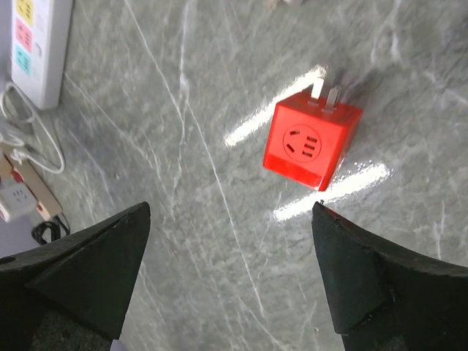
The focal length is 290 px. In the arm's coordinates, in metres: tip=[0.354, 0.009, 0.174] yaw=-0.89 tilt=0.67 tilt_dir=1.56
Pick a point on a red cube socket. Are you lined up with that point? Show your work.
Red cube socket: pixel (311, 135)
Where the gripper would land, going straight down: (300, 148)
Offset right in the image ~ 0.007 m
Offset up in the image ~ 0.011 m
Image right, in the arm's axes = (cos(yaw), sin(yaw)) = (cos(-0.89), sin(-0.89)) = (0.629, -0.777)
Image up, in the arm's axes = (-sin(yaw), cos(yaw)) = (0.777, 0.629)
Move = offset right * image right + offset up * image up = 0.007 * (0.629, -0.777) + 0.011 * (0.777, 0.629) = (0.013, 0.001) m
Goal = tip + move = (0.354, 0.009) + (0.013, 0.001) = (0.367, 0.010) m
Length of the move = sqrt(0.013**2 + 0.001**2) = 0.013 m
Lined up (within 0.02 m)? 0.013 < 0.02, so yes
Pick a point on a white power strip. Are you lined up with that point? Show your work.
White power strip: pixel (39, 21)
Where the gripper would land, going straight down: (300, 148)
Offset right in the image ~ -0.378 m
Offset up in the image ~ 0.095 m
Image right, in the arm's axes = (cos(yaw), sin(yaw)) = (cos(-0.89), sin(-0.89)) = (0.629, -0.777)
Image up, in the arm's axes = (-sin(yaw), cos(yaw)) = (0.777, 0.629)
Move = offset right * image right + offset up * image up = -0.378 * (0.629, -0.777) + 0.095 * (0.777, 0.629) = (-0.164, 0.353) m
Goal = tip + move = (0.354, 0.009) + (-0.164, 0.353) = (0.190, 0.362) m
Length of the move = sqrt((-0.164)**2 + 0.353**2) = 0.389 m
Lined up (within 0.02 m)? 0.389 >= 0.02, so no
